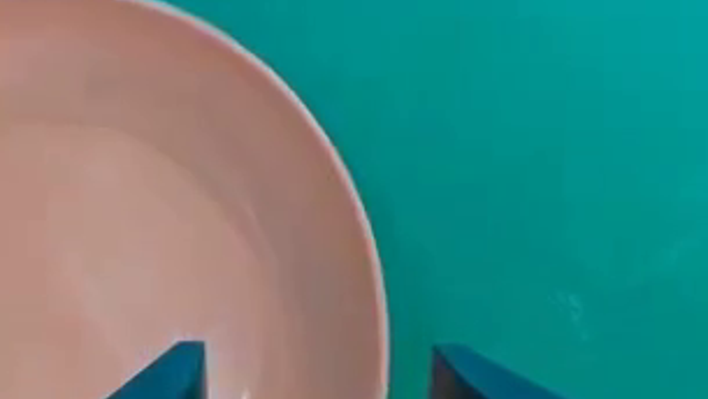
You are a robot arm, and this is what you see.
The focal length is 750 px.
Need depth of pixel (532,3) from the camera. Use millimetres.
283 mm
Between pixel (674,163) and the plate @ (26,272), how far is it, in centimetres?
22.8 cm
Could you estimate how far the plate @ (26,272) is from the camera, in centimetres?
25.8 cm
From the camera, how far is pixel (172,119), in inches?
10.4 in
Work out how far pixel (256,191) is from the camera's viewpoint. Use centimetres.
25.7 cm
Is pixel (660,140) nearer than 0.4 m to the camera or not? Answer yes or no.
yes
